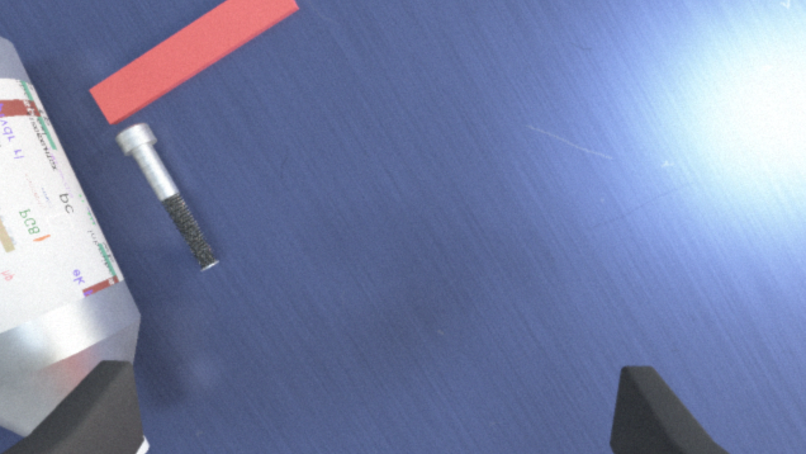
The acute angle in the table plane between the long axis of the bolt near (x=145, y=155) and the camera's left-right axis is 62°.
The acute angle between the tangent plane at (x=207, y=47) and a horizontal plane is 0°.
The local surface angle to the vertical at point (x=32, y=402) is 55°.
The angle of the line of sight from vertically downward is 11°.
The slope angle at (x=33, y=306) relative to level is 41°.
